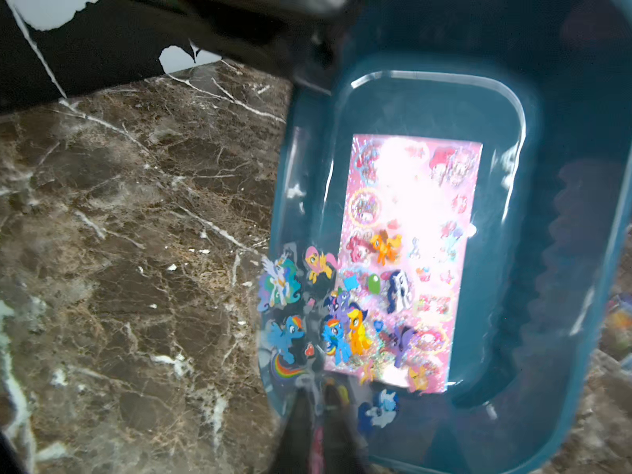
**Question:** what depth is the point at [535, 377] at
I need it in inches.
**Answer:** 6 inches.

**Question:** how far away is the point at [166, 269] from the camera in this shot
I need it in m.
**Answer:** 0.23 meters.

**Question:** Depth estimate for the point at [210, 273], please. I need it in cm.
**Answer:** 24 centimeters.

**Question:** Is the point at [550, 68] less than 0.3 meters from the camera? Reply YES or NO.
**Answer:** YES.

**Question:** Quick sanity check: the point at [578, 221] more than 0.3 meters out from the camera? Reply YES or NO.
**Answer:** NO.

